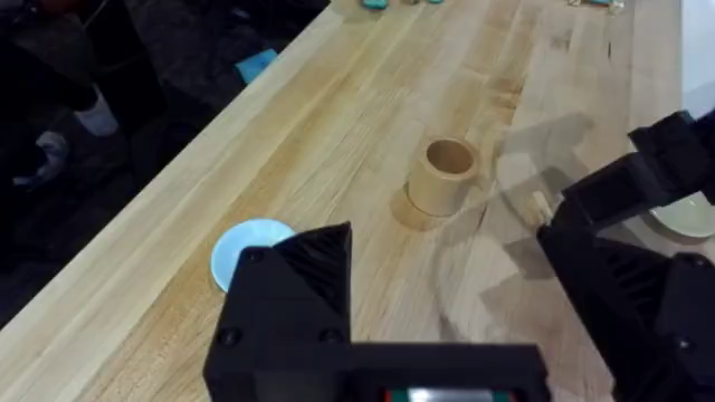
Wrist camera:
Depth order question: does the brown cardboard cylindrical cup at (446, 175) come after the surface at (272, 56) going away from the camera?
No

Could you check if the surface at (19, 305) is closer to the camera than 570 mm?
No

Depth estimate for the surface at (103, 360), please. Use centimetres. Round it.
31 cm

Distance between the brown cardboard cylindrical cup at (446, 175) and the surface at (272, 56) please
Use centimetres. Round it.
167 cm

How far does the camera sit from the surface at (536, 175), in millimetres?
452 mm

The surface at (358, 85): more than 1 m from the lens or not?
No

